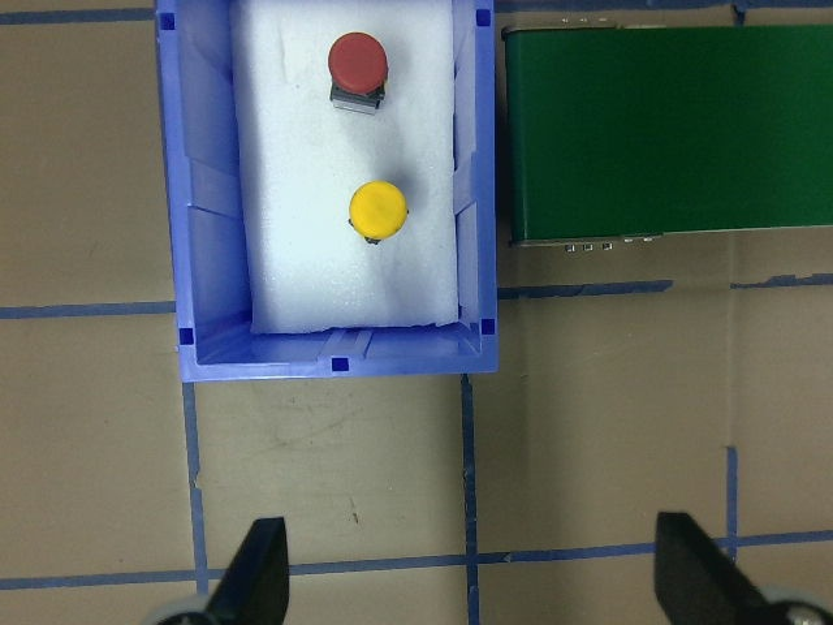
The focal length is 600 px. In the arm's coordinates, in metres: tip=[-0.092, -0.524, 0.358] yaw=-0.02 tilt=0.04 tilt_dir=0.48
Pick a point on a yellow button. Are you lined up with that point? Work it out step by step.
Yellow button: pixel (378, 205)
Going straight down, the gripper lands at: (426, 377)
Error right in the picture ≈ -0.030 m
Error up in the picture ≈ 0.110 m
Picture right, in the arm's axes = (cos(yaw), sin(yaw)) = (cos(-0.02), sin(-0.02)) = (1.000, -0.020)
Picture up, in the arm's axes = (-sin(yaw), cos(yaw)) = (0.020, 1.000)
Move = error right · picture right + error up · picture up = -0.030 · (1.000, -0.020) + 0.110 · (0.020, 1.000) = (-0.028, 0.111) m
Target = tip + move = (-0.092, -0.524) + (-0.028, 0.111) = (-0.120, -0.413) m
Distance to move = √((-0.028)² + 0.111²) = 0.114 m
Lined up (within 0.02 m)? 0.114 ≥ 0.02, so no
